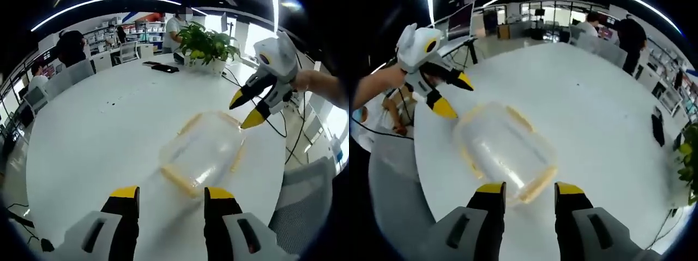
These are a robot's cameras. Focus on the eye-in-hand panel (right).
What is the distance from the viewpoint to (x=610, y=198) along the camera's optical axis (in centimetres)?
16.5

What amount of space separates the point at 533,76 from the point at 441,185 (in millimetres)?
441

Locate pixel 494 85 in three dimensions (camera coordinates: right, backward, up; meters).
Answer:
(-0.116, -0.365, 0.164)

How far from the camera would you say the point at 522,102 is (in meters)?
0.31

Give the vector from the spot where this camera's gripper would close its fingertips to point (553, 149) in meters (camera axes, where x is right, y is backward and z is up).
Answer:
(0.040, -0.107, 0.020)

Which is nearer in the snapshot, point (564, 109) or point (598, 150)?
point (598, 150)

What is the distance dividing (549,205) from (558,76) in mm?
410

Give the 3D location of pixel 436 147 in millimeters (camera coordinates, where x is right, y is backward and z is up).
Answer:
(-248, -238, -42)

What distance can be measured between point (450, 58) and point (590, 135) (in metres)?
1.09

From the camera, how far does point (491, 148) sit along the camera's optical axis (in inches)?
9.36

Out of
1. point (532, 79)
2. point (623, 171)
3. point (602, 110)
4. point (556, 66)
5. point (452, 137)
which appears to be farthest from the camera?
point (556, 66)

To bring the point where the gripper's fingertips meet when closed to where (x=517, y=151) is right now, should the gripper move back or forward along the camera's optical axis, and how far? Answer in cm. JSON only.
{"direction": "forward", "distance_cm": 10.6}

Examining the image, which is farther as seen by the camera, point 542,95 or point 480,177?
point 542,95

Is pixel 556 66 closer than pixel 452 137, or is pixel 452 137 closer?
pixel 452 137

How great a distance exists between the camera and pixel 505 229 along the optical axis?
0.15m

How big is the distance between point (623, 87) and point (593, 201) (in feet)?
1.75

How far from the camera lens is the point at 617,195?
0.17 m

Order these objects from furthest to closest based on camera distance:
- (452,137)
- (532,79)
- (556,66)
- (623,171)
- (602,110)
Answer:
(556,66) > (532,79) > (602,110) > (452,137) > (623,171)

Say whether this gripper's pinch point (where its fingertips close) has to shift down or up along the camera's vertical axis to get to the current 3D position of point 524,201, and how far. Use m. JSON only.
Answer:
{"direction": "down", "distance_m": 0.068}

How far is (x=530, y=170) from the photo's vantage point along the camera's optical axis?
21.2cm

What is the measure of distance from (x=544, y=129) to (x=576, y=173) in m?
0.12

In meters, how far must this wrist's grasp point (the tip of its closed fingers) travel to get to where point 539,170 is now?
0.09

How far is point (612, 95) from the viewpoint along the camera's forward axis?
1.126 ft

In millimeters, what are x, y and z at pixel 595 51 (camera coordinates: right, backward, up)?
(545, -648, 662)

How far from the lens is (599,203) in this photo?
0.16 metres

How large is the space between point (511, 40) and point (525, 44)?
105.2 centimetres

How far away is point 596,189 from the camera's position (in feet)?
0.59
